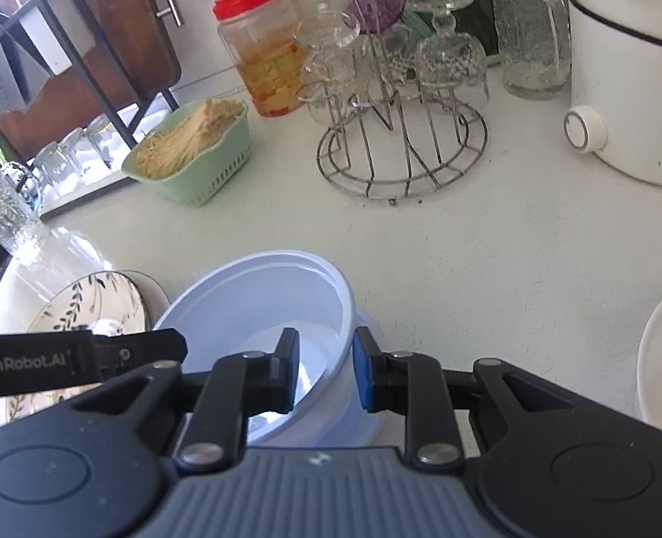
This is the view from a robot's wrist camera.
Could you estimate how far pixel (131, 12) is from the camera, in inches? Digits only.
15.6
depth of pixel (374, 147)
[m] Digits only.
0.381
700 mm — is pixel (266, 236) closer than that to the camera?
yep
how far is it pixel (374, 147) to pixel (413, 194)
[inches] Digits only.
3.2
